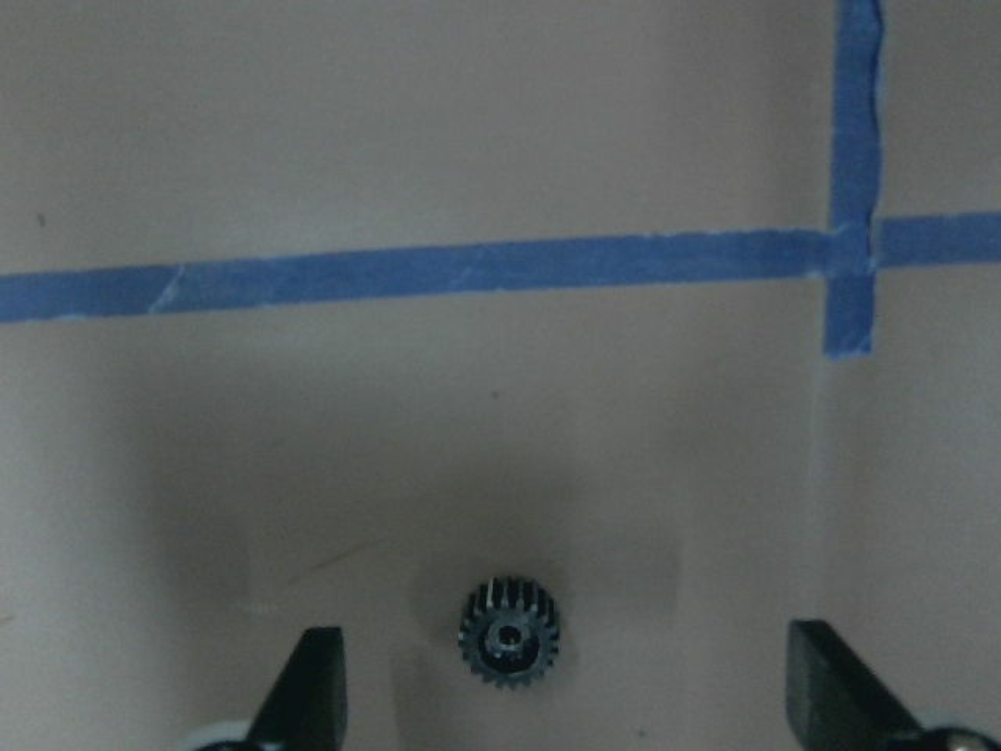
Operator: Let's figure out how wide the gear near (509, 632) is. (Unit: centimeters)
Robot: ~2.1 cm
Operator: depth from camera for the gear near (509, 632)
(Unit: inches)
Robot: ~6.3 in
